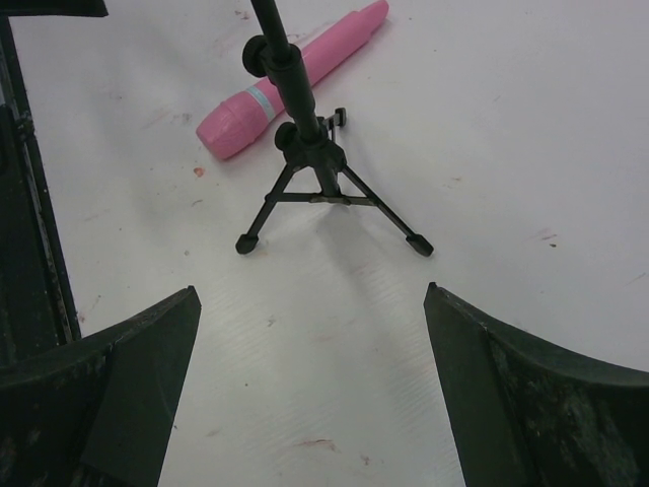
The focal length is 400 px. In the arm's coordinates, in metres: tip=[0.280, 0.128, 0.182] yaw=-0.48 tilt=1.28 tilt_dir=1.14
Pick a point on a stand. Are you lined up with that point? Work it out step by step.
Stand: pixel (302, 139)
Going straight down, the gripper lands at: (357, 357)
Gap right in the picture ≈ -0.022 m
Gap up in the picture ≈ 0.128 m
Picture right, in the arm's axes = (cos(yaw), sin(yaw)) = (cos(-0.48), sin(-0.48)) = (0.887, -0.462)
Picture up, in the arm's axes = (-sin(yaw), cos(yaw)) = (0.462, 0.887)
Move = gap right × picture right + gap up × picture up = -0.022 × (0.887, -0.462) + 0.128 × (0.462, 0.887) = (0.040, 0.124) m
New position = tip + move = (0.280, 0.128) + (0.040, 0.124) = (0.320, 0.252) m
Length of the move = √(0.040² + 0.124²) = 0.130 m
Lined up (within 0.02 m)? 0.130 ≥ 0.02, so no
